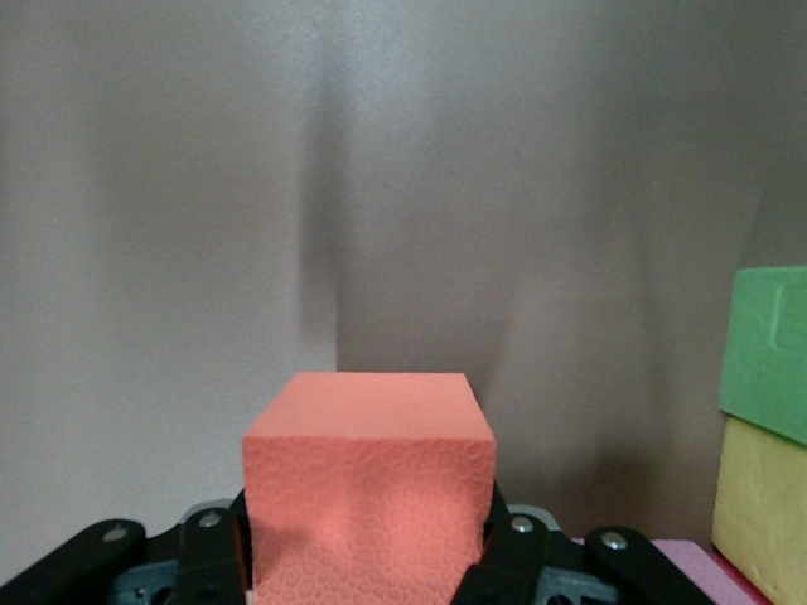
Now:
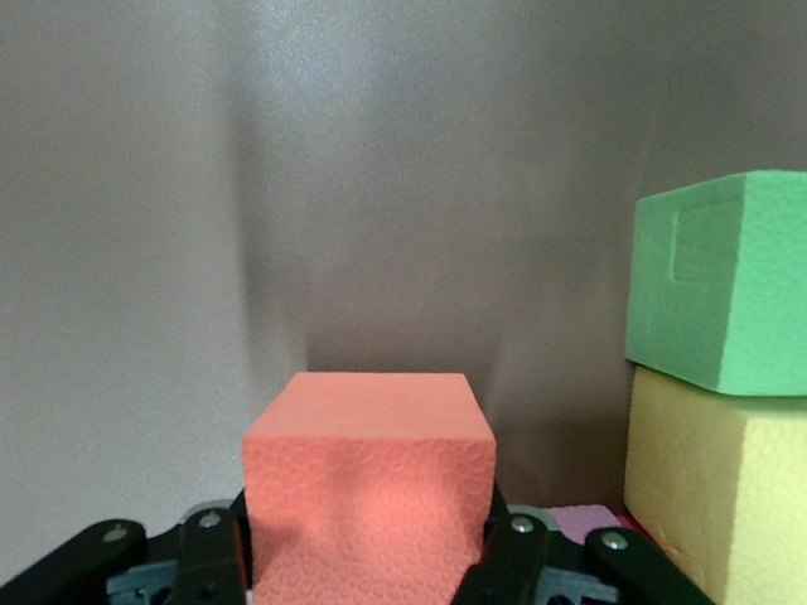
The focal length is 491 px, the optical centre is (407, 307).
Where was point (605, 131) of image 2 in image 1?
[711, 210]
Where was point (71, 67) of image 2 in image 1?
[265, 142]
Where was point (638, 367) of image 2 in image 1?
[732, 418]
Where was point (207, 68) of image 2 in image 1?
[374, 145]
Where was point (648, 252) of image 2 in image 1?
[748, 318]
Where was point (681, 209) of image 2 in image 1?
[786, 286]
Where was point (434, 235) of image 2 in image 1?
[555, 292]
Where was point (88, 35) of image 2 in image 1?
[282, 117]
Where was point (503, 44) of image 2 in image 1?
[625, 133]
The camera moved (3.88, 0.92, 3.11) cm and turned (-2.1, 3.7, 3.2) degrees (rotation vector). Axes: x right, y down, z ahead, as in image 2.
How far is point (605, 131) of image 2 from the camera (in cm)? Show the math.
Match in image 1: (711, 210)
Lens distortion: small
Corrected for the turn = (711, 210) rotated by (2.1, -3.7, -3.2) degrees = (665, 180)
Parallax in x = 665 − 605 = 60 px
Pixels from centre = 665 − 407 = 258 px
Depth = (focal length × move right − pixels from centre × move ahead) ÷ parallax = (491 × 3.88 − 258 × 3.11) ÷ 60 = (1905.08 − 802.38) ÷ 60 = 1102.7 ÷ 60 = 18.4 cm
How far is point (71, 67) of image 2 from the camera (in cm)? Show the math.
Match in image 1: (265, 142)
Lens distortion: small
Corrected for the turn = (265, 142) rotated by (2.1, -3.7, -3.2) degrees = (218, 127)
Parallax in x = 218 − 71 = 147 px
Pixels from centre = 218 − 407 = -189 px
Depth = (focal length × move right − pixels from centre × move ahead) ÷ parallax = (491 × 3.88 − (-189) × 3.11) ÷ 147 = (1905.08 − (-587.79)) ÷ 147 = 2492.87 ÷ 147 = 17.0 cm
